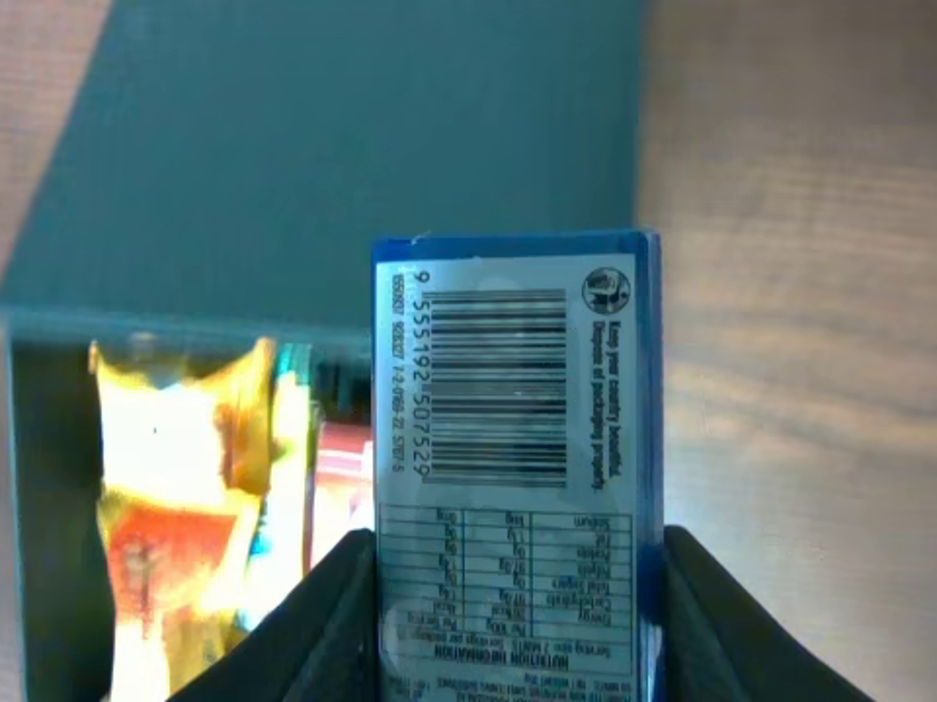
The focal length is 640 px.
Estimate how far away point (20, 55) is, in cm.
27.5
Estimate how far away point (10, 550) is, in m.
0.304
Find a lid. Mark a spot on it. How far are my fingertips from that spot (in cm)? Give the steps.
Where the fingertips would meet: at (506, 580), depth ≈ 9.5 cm
Lid: at (299, 127), depth ≈ 20.9 cm
Ahead = object depth - fingertip depth = 20.9 - 9.5 = 11.4 cm
Right of the fingertips ≈ -6.9 cm
Down from the fingertips ≈ -10.8 cm
Total distance = √(ahead² + right² + down²) = √(11.4² + (-6.9)² + (-10.8)²) = 17.2 cm
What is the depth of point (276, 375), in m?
0.241
